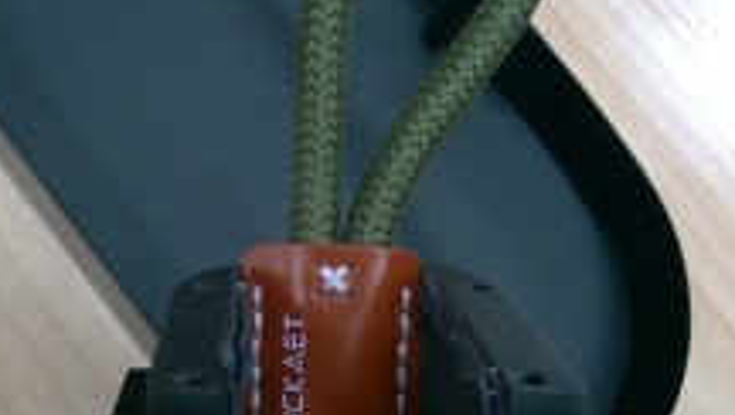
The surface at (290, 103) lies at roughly 0.26 m from the camera.
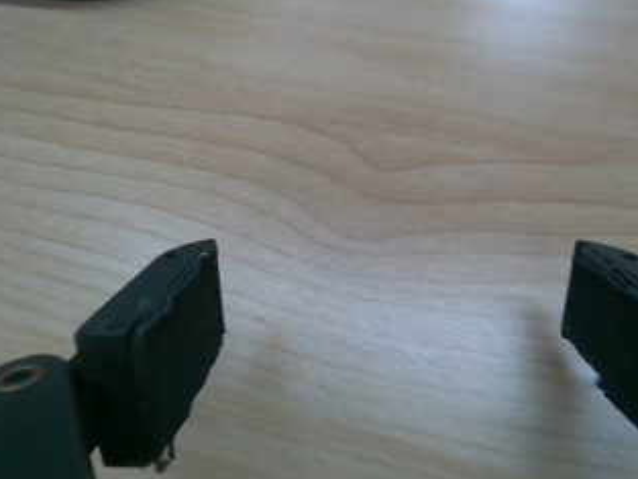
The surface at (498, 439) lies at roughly 0.10 m from the camera.
